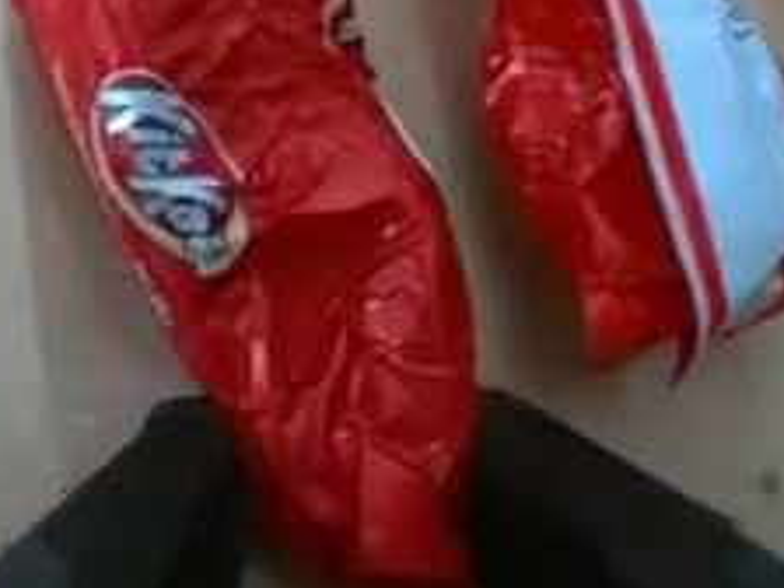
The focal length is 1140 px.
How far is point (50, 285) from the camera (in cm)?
10.9
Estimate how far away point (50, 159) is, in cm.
11.3
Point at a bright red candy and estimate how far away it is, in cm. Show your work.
Pixel: (260, 176)
Opposite edges: (146, 283), (434, 186)
Apparent size = sqrt((434 - 146)^2 + (283 - 186)^2) = 304 px
True size: about 2.6 cm
Depth = focal length * true size / apparent size = 1140 * 2.6 / 304 = 9.8 cm
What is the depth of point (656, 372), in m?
0.12
